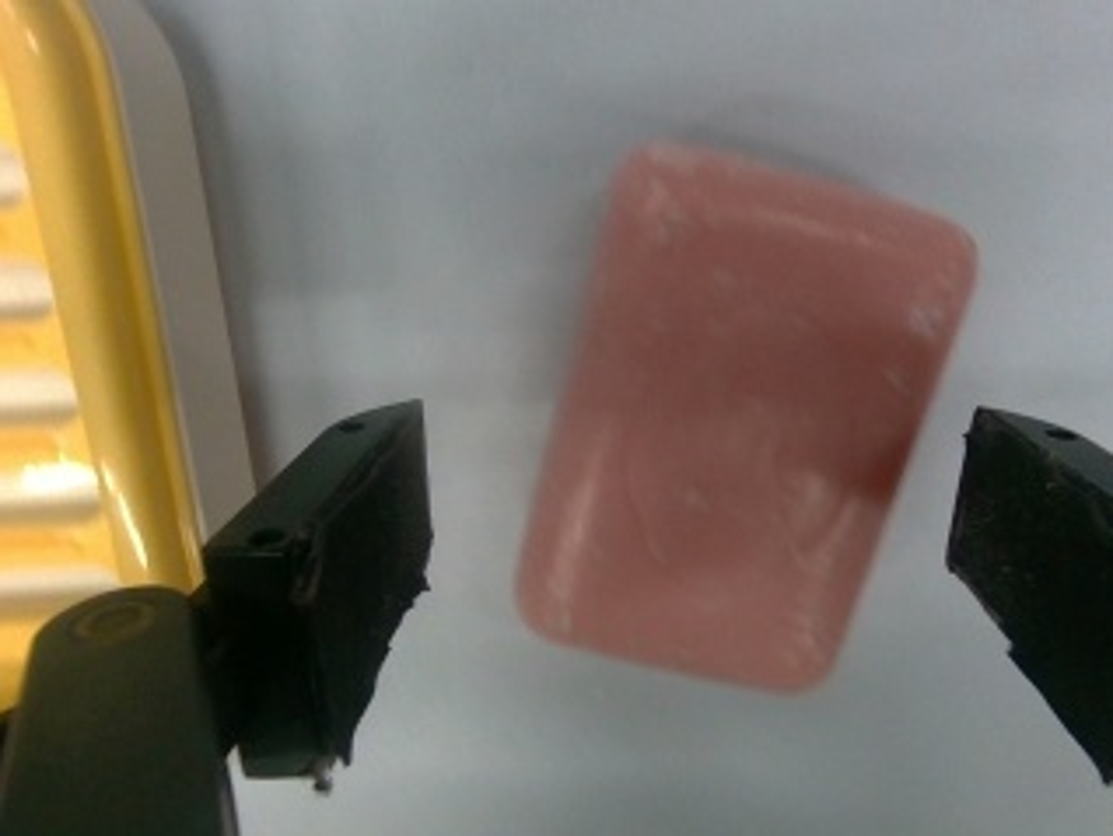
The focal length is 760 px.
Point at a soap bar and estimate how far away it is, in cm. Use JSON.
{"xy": [747, 414], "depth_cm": 10.6}
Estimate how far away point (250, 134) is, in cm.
12.3
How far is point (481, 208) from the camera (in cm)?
12.7
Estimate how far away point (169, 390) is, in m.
0.10
